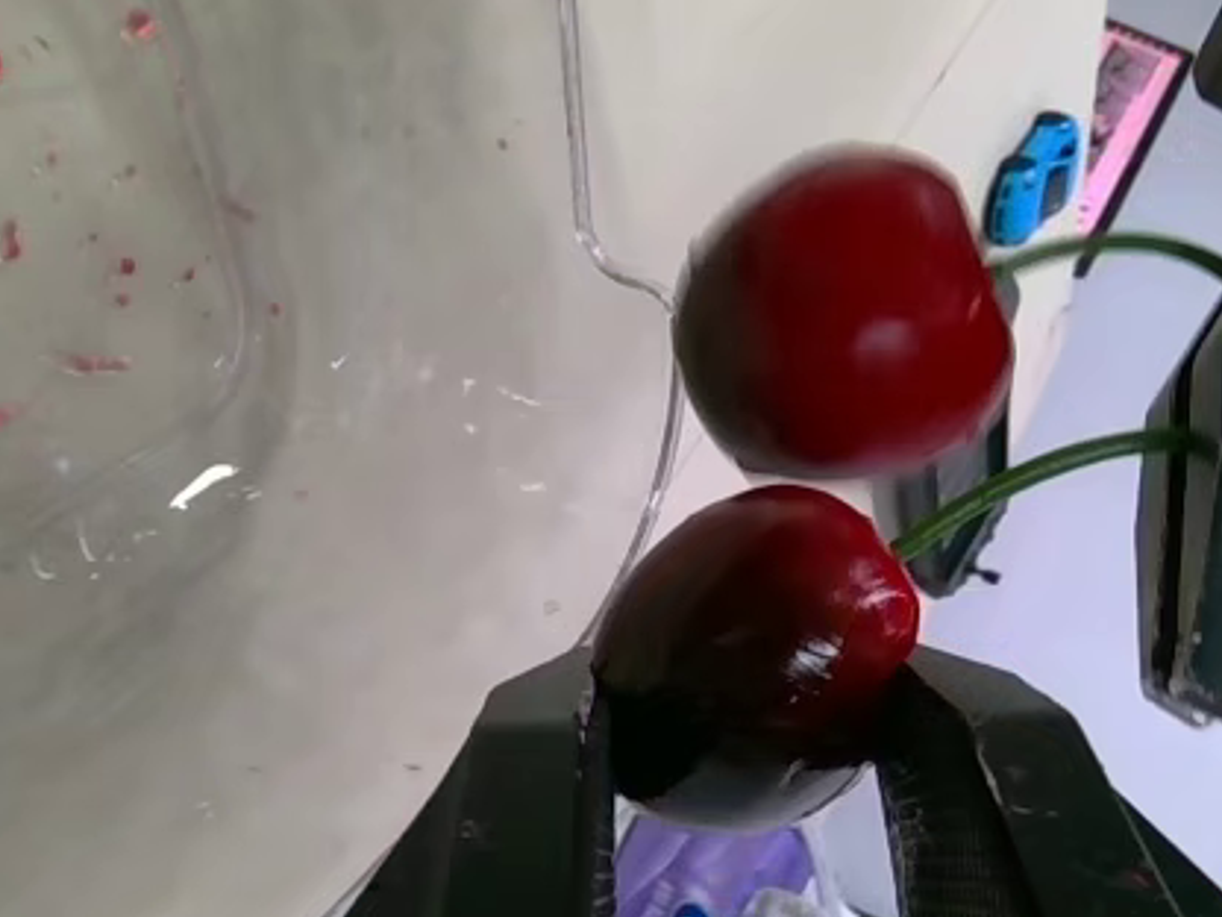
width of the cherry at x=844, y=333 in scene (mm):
26
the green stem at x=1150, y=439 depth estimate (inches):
3.8
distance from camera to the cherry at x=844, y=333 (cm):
9.0
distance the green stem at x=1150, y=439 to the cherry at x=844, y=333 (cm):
2.9
